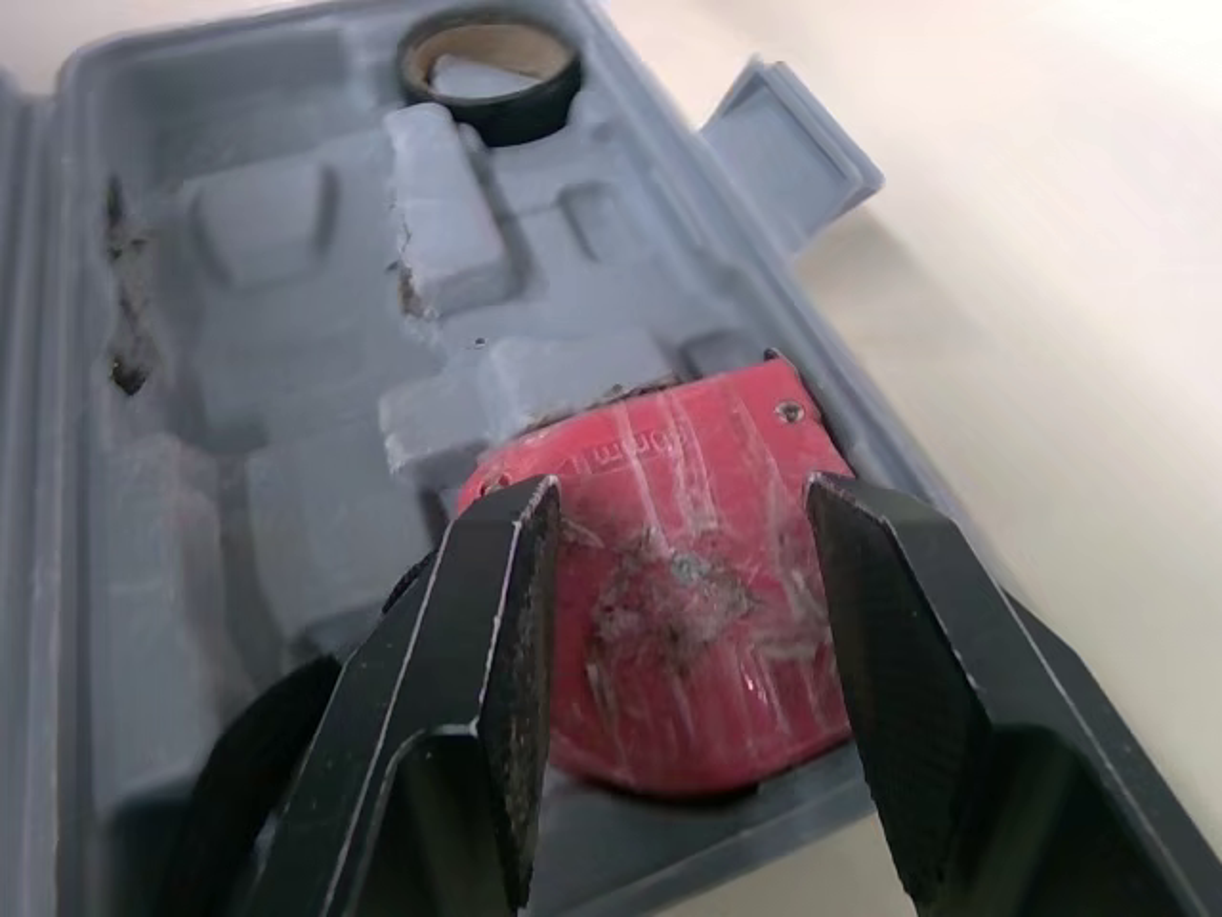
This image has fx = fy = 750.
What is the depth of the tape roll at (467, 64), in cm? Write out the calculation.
Actual span: about 4.0 cm
Opposite edges: (403, 40), (569, 104)
Span in pixels = sqrt((569 - 403)^2 + (104 - 40)^2) = 178 px
Distance = focal length * actual span / span in pixels = 750 * 4.0 / 178 = 16.9 cm
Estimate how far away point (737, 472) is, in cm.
10.5
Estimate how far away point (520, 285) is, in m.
0.137
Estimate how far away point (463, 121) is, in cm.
15.8
